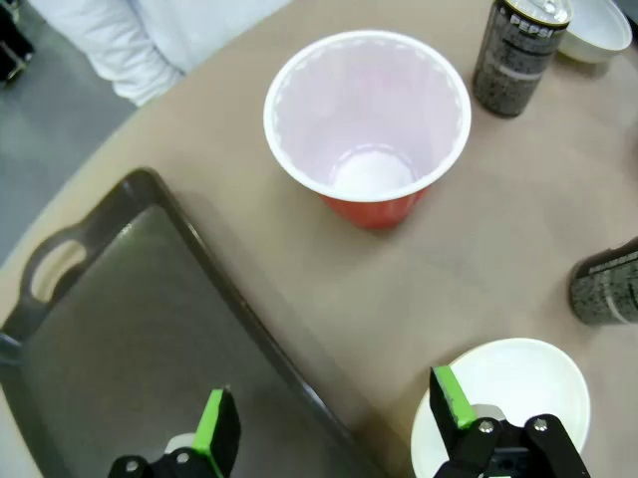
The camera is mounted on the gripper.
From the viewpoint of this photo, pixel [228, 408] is 4.8 inches away.
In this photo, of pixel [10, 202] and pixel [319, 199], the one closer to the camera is pixel [319, 199].
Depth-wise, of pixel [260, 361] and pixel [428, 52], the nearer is pixel [428, 52].
